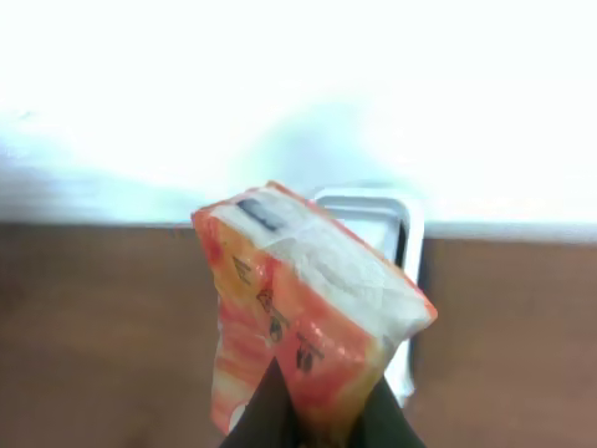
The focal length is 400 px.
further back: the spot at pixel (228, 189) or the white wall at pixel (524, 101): The spot at pixel (228, 189)
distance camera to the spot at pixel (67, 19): 26.2 cm
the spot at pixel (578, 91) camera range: 21.1 cm
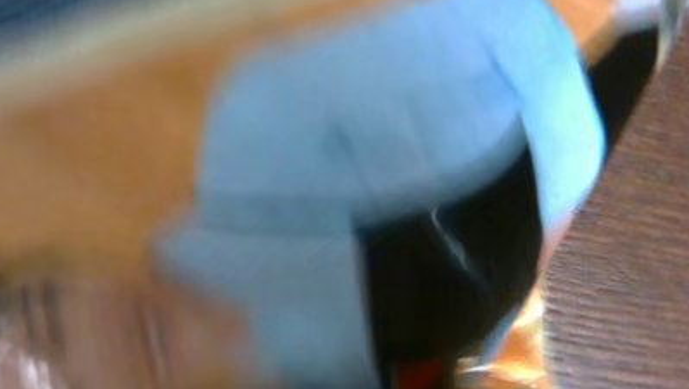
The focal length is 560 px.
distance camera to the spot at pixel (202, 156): 9.5 cm
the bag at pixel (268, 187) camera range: 9.7 cm
